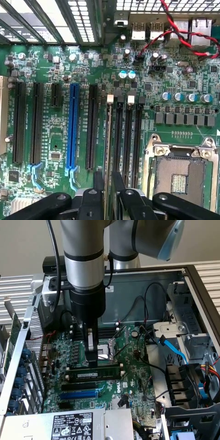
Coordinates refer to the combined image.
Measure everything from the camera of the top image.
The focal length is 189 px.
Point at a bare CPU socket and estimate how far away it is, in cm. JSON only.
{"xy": [180, 174], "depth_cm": 19.8}
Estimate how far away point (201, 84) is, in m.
0.197
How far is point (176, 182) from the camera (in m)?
0.198
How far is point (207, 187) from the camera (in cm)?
19.6
